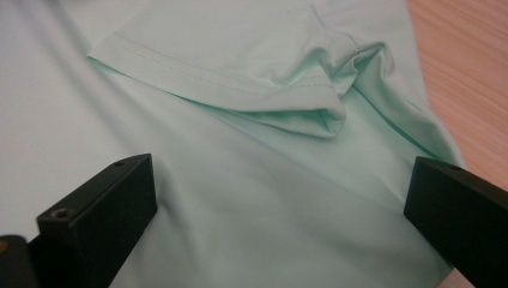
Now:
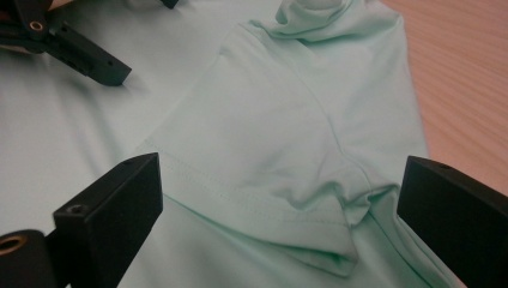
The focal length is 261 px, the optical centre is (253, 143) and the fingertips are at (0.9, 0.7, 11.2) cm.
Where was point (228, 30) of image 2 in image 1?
out of view
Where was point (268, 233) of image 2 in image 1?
[252, 105]
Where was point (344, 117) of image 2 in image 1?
[328, 3]
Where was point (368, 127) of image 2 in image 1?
[354, 10]
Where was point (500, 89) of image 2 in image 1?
out of view
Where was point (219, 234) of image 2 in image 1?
[201, 112]
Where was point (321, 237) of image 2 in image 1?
[307, 97]
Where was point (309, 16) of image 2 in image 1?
out of view
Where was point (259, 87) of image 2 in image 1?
out of view
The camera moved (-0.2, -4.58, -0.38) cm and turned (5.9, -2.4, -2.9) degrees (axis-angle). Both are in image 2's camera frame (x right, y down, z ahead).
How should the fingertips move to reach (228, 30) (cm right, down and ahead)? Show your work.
In image 1: out of view, so can't triangulate
Estimated depth ≈ 20.4 cm
Right of the camera = (x - centre x) × depth / focal length = (228 - 253) × 20.4 / 261 = -2.0 cm
Down from the camera = (y - centre y) × depth / focal length = (30 - 143) × 20.4 / 261 = -8.8 cm
Offset = (right, down, depth) - fingertips = (-2.0, -8.8, 20.4) - (0.9, 0.7, 11.2) = (-2.9, -9.5, 9.2) cm
Between the fingers? no
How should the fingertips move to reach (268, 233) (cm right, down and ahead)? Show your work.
In image 1: (252, 105)
Lens distortion: small
Corrected for the turn = (252, 105) rotated by (-5.9, 2.4, 2.9) degrees = (264, 132)
Disparity in y = 132 - 233 = -101 px
Pixels from centre = 132 - 143 = -11 px
Depth = (focal length × move down - pixels from centre × move ahead) / disparity = (261 × (-4.58) - (-11) × (-0.38)) / (-101) = (-1195.38 - 4.18) / (-101) = -1199.56 / (-101) = 11.9 cm
Right of the camera = (x - centre x) × depth / focal length = (268 - 253) × 11.9 / 261 = 0.7 cm
Down from the camera = (y - centre y) × depth / focal length = (233 - 143) × 11.9 / 261 = 4.1 cm
Offset = (right, down, depth) - fingertips = (0.7, 4.1, 11.9) - (0.9, 0.7, 11.2) = (-0.2, 3.4, 0.7) cm
Between the fingers? no
